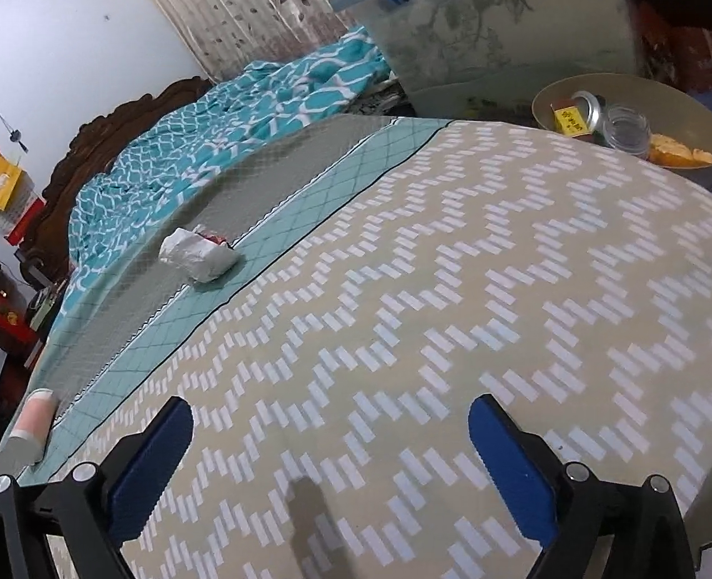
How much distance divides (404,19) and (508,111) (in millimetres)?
202

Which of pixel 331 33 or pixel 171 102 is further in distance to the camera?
pixel 171 102

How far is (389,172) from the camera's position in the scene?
0.266 m

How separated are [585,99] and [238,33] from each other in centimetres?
191.6

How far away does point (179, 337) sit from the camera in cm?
24.7

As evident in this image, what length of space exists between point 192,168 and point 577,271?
80.9 centimetres

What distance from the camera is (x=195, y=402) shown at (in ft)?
0.604

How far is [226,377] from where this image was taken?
0.186 metres

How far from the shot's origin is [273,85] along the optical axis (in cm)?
112.2

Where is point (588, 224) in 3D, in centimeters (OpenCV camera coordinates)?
(12.0, -3.5, 14.4)

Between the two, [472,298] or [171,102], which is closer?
[472,298]

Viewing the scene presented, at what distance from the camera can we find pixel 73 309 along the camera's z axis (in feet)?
1.509

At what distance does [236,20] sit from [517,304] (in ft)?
6.581

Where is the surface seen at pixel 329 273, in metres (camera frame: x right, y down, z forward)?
(-0.016, -0.010, 0.210)

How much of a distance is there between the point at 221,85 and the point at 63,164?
1.148m

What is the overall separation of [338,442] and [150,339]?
0.228 metres

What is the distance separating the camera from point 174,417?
0.292 feet

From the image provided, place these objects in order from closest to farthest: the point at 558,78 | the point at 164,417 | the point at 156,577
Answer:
the point at 164,417, the point at 156,577, the point at 558,78

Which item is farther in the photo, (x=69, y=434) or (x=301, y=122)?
(x=301, y=122)

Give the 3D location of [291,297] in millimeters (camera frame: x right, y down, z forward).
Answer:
(-40, 5, 210)

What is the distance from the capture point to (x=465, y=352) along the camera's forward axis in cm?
13.4

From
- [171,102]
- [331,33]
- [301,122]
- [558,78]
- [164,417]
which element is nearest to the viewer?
[164,417]

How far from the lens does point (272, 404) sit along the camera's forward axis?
0.158m
